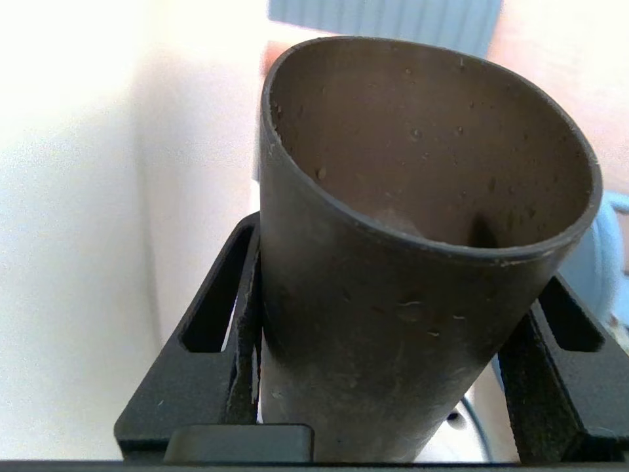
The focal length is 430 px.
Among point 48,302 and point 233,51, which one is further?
point 233,51

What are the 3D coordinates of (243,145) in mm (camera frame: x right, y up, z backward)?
(-27, 34, -165)

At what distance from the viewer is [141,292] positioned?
12.3 cm

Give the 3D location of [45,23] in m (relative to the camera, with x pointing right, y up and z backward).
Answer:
(-0.050, 0.040, -0.083)

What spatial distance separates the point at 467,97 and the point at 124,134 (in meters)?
0.083

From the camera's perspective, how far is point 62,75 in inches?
3.48

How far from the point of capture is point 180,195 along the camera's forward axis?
12.9 centimetres

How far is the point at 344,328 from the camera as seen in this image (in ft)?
0.256

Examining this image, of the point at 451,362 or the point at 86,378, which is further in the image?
the point at 86,378

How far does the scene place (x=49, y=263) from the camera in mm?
101

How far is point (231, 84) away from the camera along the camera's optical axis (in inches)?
5.64

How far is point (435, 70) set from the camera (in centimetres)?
10.6

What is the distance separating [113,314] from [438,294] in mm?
93

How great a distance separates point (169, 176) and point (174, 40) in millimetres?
35

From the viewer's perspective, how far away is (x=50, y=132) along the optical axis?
0.298 feet

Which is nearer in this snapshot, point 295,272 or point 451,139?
point 295,272

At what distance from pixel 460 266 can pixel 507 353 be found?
43mm

